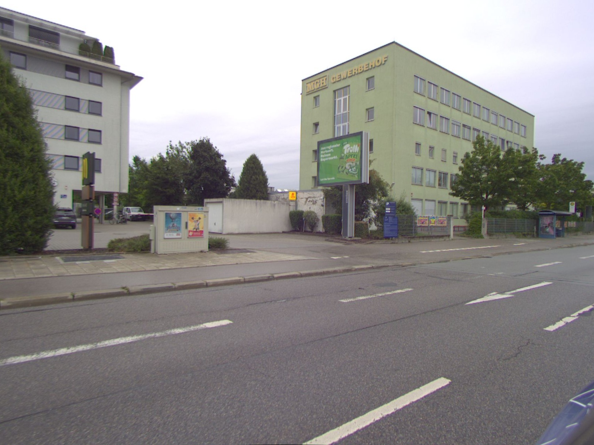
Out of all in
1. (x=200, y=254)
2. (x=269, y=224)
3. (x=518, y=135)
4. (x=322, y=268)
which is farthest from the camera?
(x=518, y=135)

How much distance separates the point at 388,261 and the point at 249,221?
46.2 feet

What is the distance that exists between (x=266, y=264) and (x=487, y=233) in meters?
24.3

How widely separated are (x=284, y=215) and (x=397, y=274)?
58.1 ft

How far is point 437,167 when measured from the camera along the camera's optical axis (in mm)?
43544

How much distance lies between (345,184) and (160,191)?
35.2 meters

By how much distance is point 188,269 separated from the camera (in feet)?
32.7

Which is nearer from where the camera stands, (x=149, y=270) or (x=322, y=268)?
(x=149, y=270)

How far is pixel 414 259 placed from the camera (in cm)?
1540

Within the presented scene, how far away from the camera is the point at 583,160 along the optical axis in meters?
41.2

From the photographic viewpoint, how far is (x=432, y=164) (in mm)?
42869

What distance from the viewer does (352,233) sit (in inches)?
845

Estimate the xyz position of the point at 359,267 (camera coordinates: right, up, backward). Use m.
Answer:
(2.08, -1.43, -12.36)

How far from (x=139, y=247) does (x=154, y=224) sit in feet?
3.04

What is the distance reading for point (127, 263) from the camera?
10.5m

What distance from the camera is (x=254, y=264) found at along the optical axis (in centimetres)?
1139

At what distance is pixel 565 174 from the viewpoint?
136 feet

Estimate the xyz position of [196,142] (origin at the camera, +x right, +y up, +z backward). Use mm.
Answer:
(-9657, 7369, -34918)

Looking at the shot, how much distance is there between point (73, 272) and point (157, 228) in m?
3.96

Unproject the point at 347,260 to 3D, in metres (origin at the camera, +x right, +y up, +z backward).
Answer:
(1.79, -1.32, -13.32)

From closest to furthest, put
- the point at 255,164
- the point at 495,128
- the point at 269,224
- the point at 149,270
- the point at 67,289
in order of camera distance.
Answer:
the point at 67,289 < the point at 149,270 < the point at 269,224 < the point at 255,164 < the point at 495,128

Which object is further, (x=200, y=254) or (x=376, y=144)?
(x=376, y=144)
